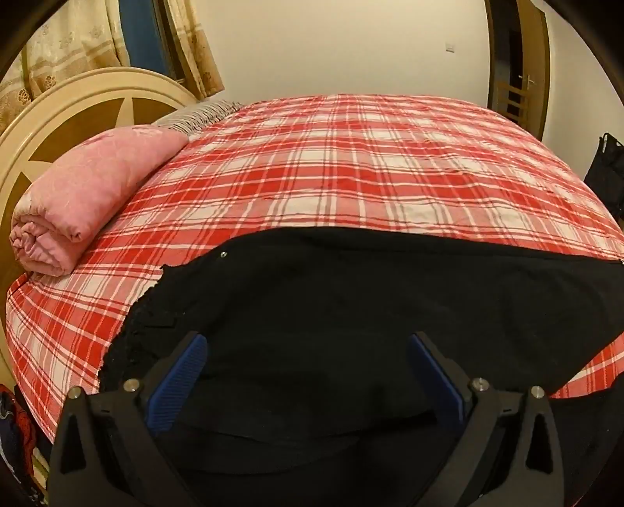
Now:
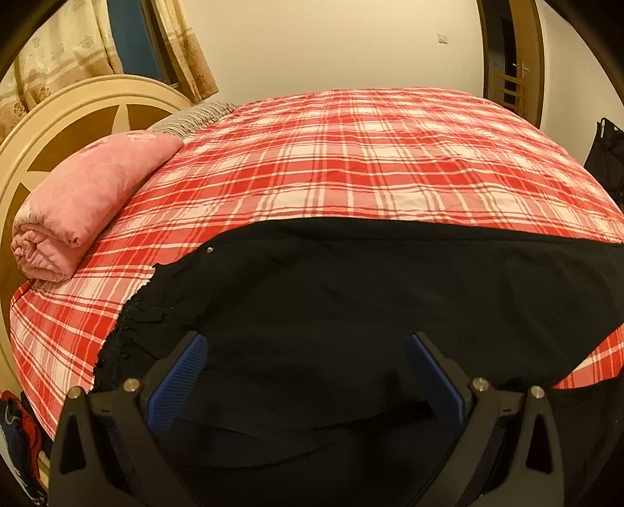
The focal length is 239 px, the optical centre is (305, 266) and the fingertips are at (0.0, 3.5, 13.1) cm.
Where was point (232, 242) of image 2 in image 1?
[245, 248]
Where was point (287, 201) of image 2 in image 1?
[298, 207]
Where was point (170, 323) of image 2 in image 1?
[181, 328]
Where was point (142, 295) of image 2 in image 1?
[150, 297]
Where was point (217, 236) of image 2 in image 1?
[230, 241]
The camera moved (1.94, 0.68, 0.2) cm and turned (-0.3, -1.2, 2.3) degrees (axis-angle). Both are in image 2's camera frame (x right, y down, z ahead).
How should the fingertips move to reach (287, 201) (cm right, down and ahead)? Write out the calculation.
Match in image 1: (298, 207)
Lens distortion: small
With the camera's turn undone = (298, 207) rotated by (0.3, 1.2, -2.3) degrees = (301, 206)
Parallax in x = 301 - 287 = 14 px
Pixels from centre = 301 - 305 = -4 px
Depth = (focal length * move right - pixels from centre * move ahead) / parallax = (239 * 1.94 - (-4) * 0.2) / 14 = (463.66 - (-0.8)) / 14 = 464.46 / 14 = 33.2 cm
Right of the camera ~ -2.6 cm
Down from the camera ~ -9.2 cm
Offset = (right, down, depth) - fingertips = (-2.6, -9.2, 33.2) - (0.0, 3.5, 13.1) = (-2.6, -12.7, 20.1) cm
Would closing now pinch that exact spot? no
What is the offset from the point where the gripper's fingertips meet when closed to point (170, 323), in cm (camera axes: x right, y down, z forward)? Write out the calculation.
Match in image 1: (181, 328)
Lens distortion: too large to triangulate
Depth ~ 18.9 cm
Right of the camera ~ -12.3 cm
Down from the camera ~ 5.2 cm
Offset = (right, down, depth) - fingertips = (-12.3, 5.2, 18.9) - (0.0, 3.5, 13.1) = (-12.3, 1.7, 5.8) cm
Would closing now pinch that exact spot? no
